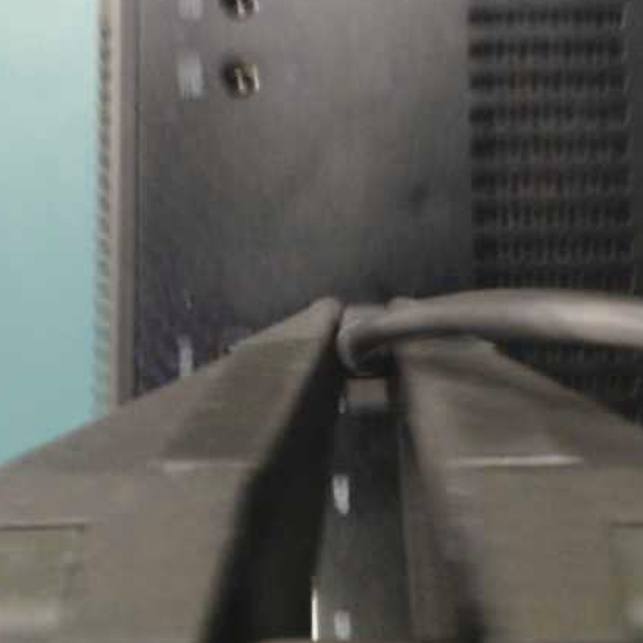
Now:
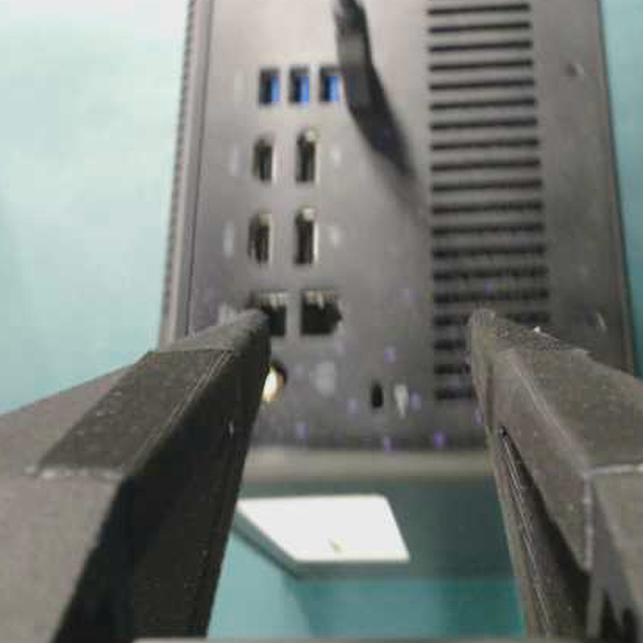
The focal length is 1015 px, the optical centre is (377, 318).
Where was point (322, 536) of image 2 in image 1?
out of view
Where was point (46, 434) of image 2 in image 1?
on the gripper
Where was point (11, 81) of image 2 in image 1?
out of view
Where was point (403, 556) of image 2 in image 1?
out of view
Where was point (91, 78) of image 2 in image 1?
out of view
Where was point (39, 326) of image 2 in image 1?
out of view
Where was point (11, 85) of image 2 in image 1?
out of view
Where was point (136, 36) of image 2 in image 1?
out of view
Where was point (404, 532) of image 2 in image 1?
out of view
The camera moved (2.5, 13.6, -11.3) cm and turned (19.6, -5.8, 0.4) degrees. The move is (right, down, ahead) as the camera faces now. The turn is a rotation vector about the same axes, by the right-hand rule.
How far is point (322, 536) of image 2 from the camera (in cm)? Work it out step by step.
Match in image 1: out of view, so can't triangulate
Depth ≈ 32.1 cm
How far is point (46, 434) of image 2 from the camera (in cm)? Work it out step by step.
Match in image 1: it moves with the camera, so can't triangulate
Depth ≈ 9.6 cm
